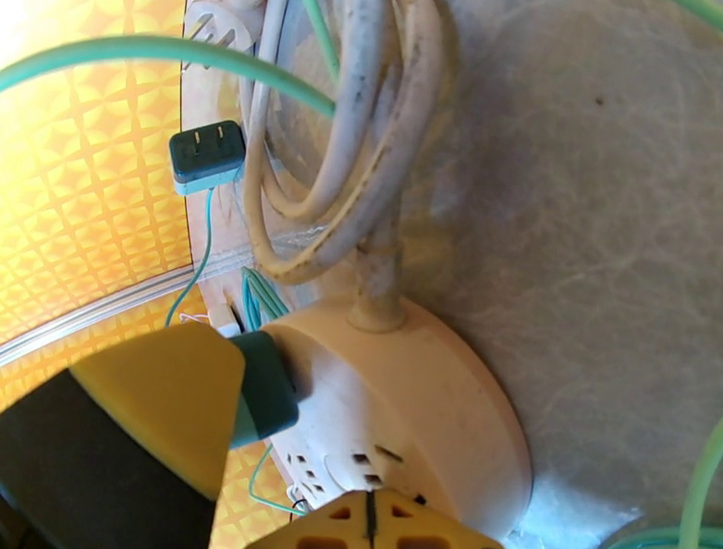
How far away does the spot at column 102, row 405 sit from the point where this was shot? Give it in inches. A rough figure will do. 2 in
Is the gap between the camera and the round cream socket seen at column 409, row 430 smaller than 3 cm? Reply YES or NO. NO
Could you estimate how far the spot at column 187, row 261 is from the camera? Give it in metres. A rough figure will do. 0.78 m
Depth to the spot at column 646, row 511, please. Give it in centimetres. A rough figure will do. 5 cm
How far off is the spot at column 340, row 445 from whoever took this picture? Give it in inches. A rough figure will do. 4 in
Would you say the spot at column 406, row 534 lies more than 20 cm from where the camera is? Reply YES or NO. NO
